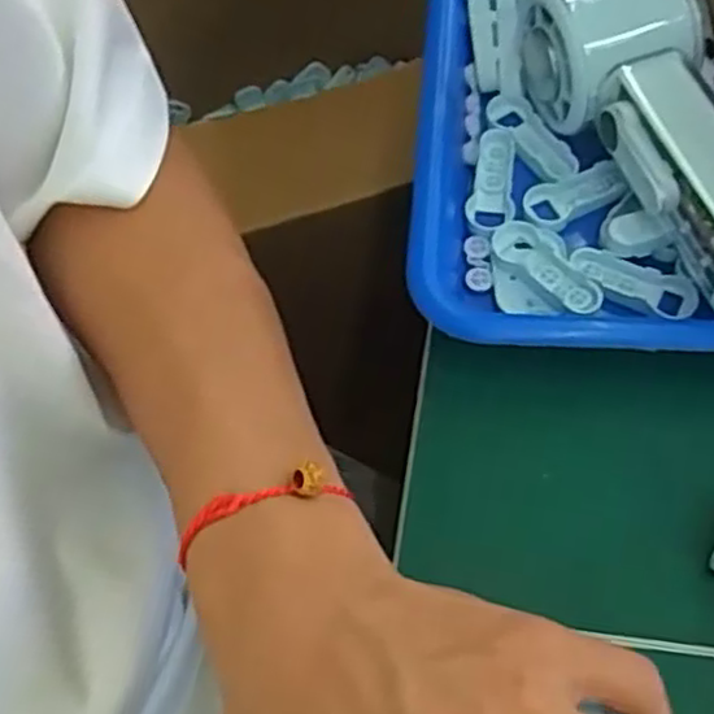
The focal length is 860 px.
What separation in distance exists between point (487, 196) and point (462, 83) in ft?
0.189

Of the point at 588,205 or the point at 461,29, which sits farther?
the point at 461,29

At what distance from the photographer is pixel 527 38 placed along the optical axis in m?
0.367

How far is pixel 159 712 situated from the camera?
320 millimetres

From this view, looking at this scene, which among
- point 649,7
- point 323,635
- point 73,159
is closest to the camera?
point 323,635

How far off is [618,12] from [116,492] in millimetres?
263

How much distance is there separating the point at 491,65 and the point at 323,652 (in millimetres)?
266

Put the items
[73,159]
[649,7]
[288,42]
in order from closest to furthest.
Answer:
1. [73,159]
2. [649,7]
3. [288,42]

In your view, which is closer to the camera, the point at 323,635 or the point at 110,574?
the point at 323,635

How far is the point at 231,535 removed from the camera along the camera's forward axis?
234 millimetres

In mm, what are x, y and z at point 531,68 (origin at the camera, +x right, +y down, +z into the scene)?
(76, -124, 366)

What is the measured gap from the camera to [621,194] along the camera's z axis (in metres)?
0.342

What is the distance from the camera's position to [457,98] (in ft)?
1.215

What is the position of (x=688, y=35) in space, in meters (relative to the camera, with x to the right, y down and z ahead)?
(0.129, -0.125, 0.326)

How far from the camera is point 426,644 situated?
211mm

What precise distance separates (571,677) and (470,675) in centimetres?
2.9

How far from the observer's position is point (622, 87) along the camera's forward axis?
0.322 meters

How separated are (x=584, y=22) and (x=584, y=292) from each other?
0.343ft

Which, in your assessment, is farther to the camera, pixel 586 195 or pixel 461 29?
pixel 461 29

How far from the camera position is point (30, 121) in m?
0.269

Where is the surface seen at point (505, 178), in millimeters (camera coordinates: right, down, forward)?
(63, -75, 358)

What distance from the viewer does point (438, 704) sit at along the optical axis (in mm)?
199

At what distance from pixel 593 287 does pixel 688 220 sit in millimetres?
42
